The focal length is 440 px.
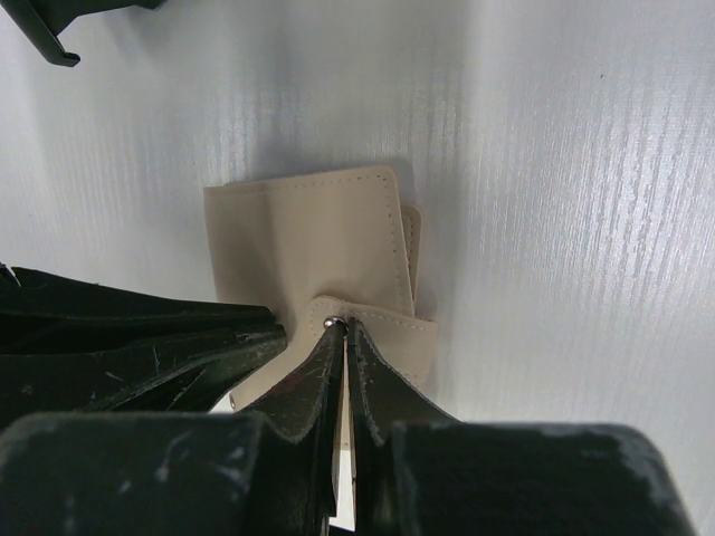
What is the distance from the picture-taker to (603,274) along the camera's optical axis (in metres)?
0.135

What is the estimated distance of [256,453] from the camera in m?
0.032

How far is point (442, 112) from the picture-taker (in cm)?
13.6

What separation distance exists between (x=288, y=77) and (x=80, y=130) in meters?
0.098

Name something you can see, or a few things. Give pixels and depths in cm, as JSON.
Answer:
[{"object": "flat card holder", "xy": [303, 239], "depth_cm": 15.7}]

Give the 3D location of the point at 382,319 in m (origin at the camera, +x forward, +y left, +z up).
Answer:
(0.153, -0.009, -0.017)

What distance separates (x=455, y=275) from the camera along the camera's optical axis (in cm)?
15.0

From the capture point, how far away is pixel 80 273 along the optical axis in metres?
0.205

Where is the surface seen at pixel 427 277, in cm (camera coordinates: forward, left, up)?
(15.3, -2.4, -0.2)

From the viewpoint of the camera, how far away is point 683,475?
14.6cm

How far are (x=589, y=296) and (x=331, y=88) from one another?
107 mm

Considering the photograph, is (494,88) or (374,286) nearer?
(494,88)

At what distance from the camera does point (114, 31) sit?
0.162 meters

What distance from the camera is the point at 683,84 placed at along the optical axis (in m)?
0.115

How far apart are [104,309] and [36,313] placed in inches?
0.68

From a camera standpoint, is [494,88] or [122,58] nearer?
[494,88]

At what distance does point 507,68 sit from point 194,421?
0.130 metres

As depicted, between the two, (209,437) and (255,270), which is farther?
(255,270)
